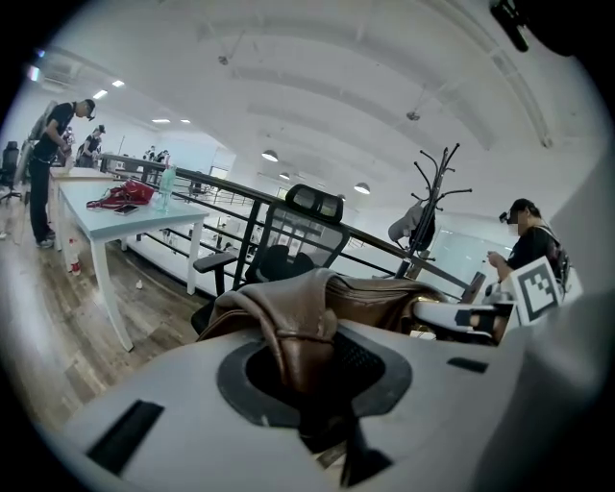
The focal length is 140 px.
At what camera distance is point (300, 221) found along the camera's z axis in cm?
85.2

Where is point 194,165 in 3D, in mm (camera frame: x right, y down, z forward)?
(-4105, -2905, 4037)

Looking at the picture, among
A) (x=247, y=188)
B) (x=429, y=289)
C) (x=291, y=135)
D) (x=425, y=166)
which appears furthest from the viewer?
(x=291, y=135)

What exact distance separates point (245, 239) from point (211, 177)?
58.5cm

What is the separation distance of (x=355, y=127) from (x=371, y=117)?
52.3cm

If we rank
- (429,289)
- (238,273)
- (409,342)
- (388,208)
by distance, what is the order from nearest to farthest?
(409,342) → (429,289) → (238,273) → (388,208)

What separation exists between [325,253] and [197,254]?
3.231 feet

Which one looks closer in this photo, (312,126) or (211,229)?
(211,229)

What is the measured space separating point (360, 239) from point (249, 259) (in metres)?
0.932

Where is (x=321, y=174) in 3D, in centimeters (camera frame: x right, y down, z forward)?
(47.0, -262.2, 495.9)

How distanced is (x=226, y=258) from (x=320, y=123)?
13.702 feet

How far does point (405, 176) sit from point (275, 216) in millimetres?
4473

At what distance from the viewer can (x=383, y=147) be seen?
310.7cm

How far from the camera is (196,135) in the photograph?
3.466 meters

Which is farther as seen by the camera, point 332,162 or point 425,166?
point 332,162

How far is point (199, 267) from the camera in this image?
19.56 inches

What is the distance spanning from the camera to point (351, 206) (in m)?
5.159

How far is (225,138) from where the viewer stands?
394.5 centimetres

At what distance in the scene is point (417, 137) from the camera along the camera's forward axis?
2333 mm

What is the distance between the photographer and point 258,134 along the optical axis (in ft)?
12.682

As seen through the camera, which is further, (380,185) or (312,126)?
(380,185)

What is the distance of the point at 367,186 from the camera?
13.403ft

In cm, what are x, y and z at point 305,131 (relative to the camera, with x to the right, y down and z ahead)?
(-9.9, -331.6, 353.3)
